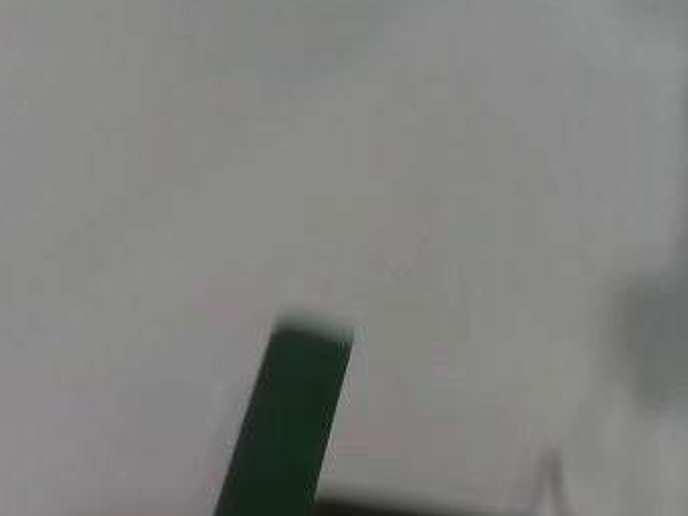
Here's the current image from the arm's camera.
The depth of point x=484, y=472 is 307 mm.
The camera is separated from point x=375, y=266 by 355 mm.
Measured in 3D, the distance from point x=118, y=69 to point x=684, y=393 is 214 mm.
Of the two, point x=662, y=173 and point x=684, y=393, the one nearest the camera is point x=684, y=393.
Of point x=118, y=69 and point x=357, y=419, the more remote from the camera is point x=118, y=69.
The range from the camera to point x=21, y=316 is 344 mm.
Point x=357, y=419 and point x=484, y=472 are 35 mm apart.
